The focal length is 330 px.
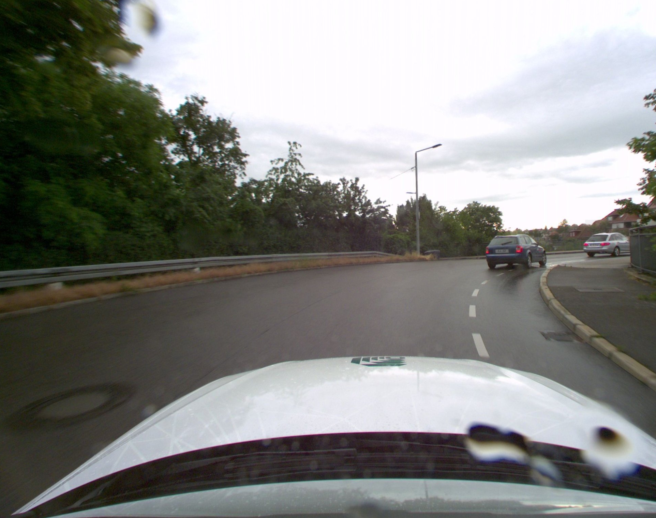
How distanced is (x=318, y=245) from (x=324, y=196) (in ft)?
10.2

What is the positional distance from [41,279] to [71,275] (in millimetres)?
611

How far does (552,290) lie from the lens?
671 centimetres

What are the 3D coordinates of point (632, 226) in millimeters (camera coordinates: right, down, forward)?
(8794, -906, 8342)

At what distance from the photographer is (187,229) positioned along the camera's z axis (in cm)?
1463

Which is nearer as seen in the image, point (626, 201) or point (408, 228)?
point (626, 201)

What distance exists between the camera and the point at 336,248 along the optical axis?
861 inches

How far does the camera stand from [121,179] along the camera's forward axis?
13547 millimetres

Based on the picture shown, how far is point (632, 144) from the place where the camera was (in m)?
5.41

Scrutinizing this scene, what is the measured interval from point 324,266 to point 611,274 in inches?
477

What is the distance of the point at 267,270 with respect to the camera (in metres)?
14.3

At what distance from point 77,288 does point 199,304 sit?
2.74m

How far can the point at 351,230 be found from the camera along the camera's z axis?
24.0 meters

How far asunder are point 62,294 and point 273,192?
15552 mm

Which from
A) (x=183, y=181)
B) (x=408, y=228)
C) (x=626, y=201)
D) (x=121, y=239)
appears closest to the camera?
(x=626, y=201)

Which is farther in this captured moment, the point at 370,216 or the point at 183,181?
the point at 370,216

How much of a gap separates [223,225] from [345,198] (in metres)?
9.43

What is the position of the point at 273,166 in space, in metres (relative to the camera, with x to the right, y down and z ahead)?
(-3.31, -5.81, 21.23)

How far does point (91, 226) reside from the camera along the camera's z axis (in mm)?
10360

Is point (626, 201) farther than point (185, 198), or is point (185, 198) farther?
point (185, 198)

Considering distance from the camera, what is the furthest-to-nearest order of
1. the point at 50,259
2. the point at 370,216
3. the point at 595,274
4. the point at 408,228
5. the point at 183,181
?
the point at 408,228 → the point at 370,216 → the point at 183,181 → the point at 50,259 → the point at 595,274

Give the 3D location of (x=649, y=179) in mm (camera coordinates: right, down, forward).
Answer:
(8534, -2051, 7532)

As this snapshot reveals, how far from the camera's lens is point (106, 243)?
12.1 meters
